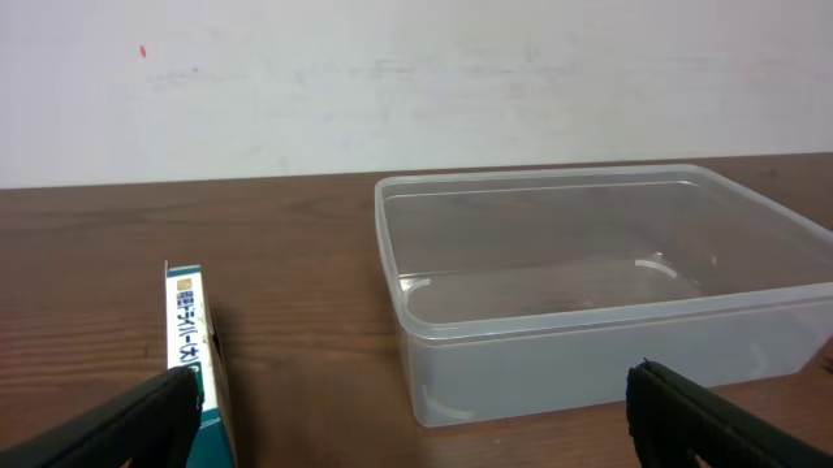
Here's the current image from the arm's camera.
Operator: Which way is the box at pixel column 570, row 272, left or right of the gripper jaws?
Robot: Right.
Operator: How much does the wrist need to advance for the fingertips to be even with the box at pixel column 570, row 272?
Robot: 28.8cm.
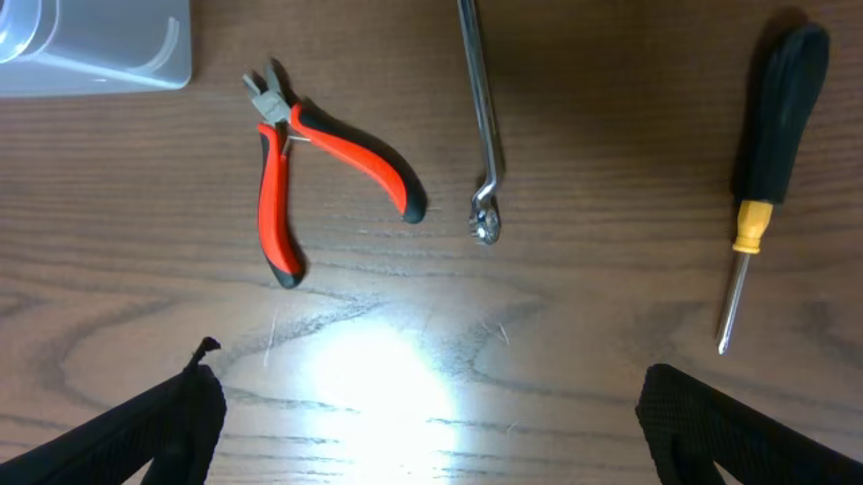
Operator: Which way is the pliers, left or right of the gripper jaws?
Robot: Left.
Operator: How much does the wrist need to advance for the fingertips to be even with the black-and-yellow screwdriver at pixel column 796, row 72?
Robot: 12.5cm.
